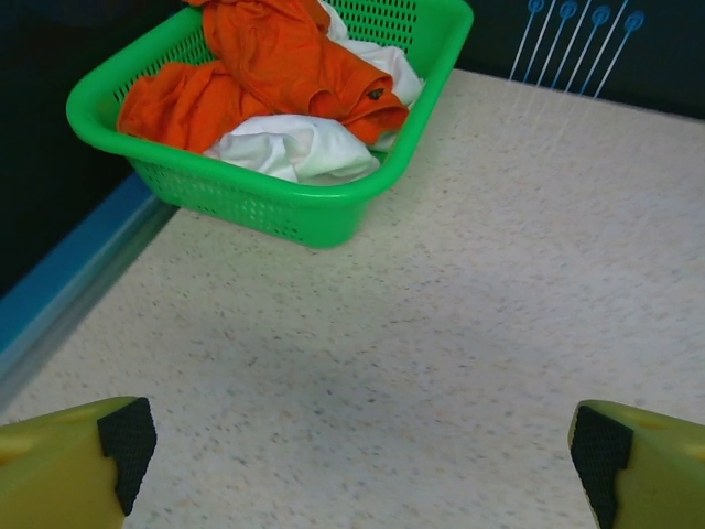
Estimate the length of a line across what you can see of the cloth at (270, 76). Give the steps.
True size ≈ 22.8 cm
Edges: (144, 76), (391, 76)
Size in pixels = 391 - 144 = 247 px
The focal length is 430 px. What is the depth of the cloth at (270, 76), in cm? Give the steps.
Depth = focal length × true size / size in pixels = 430 × 22.8 / 247 = 39.7 cm
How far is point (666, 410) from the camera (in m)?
0.29
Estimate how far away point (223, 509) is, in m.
0.24
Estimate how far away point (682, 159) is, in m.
0.47
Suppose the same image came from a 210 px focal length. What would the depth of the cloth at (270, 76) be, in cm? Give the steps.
Depth = focal length × true size / size in pixels = 210 × 22.8 / 247 = 19.4 cm
